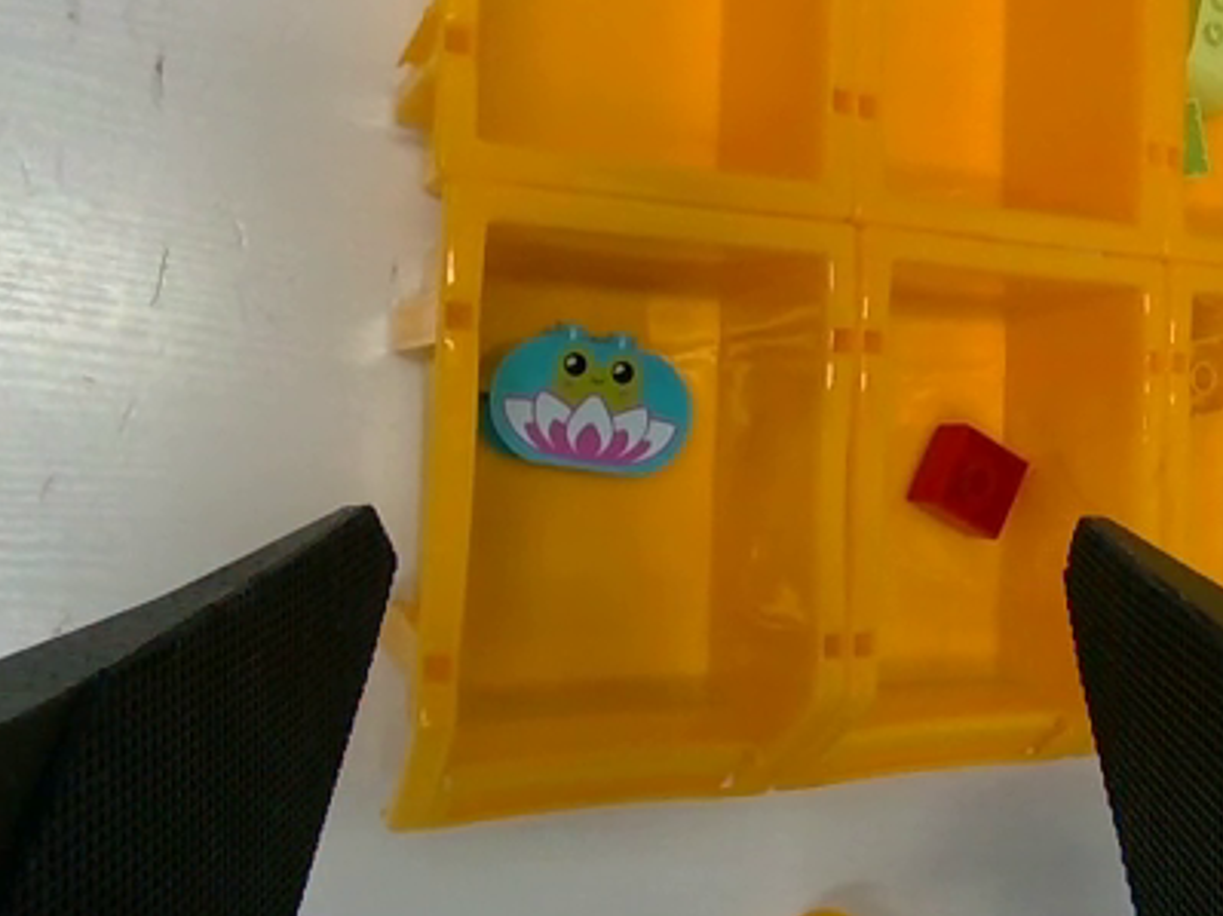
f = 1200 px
Query: Consider two statements: the red brick seen at x=967, y=479 is to the right of the lime green brick seen at x=1221, y=50, and the red brick seen at x=967, y=479 is to the left of the lime green brick seen at x=1221, y=50. Which statement holds, the second claim or the first claim?
Result: the second claim
Query: If a vertical line swept across the image from left to right, which would it hit last: the lime green brick seen at x=1221, y=50 or the red brick seen at x=967, y=479?
Result: the lime green brick
Query: A curtain is raised over the photo from its bottom edge. Which of the red brick seen at x=967, y=479 or the lime green brick seen at x=1221, y=50 gets covered first?
Result: the red brick
